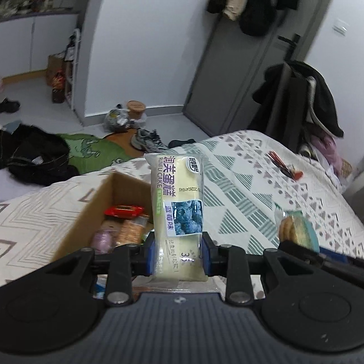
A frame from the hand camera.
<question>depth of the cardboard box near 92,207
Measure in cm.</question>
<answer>29.0 cm</answer>
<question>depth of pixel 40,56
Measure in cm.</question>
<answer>151.6 cm</answer>
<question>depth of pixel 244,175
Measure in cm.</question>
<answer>59.3 cm</answer>
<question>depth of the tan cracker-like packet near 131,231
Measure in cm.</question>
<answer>33.5 cm</answer>
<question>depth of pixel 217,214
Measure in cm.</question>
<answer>45.9 cm</answer>
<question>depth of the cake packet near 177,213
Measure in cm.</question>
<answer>14.2 cm</answer>
